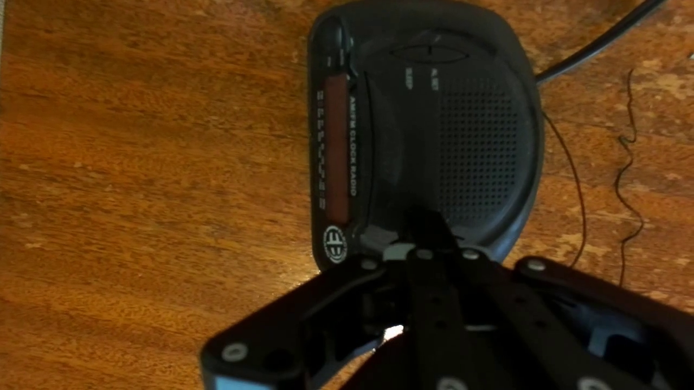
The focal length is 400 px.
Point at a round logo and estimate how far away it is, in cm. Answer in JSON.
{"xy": [333, 237], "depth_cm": 19.6}
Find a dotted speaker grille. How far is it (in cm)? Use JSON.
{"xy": [478, 128], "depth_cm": 17.0}
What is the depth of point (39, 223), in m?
0.225
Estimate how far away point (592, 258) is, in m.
0.225
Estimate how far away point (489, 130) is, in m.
0.171
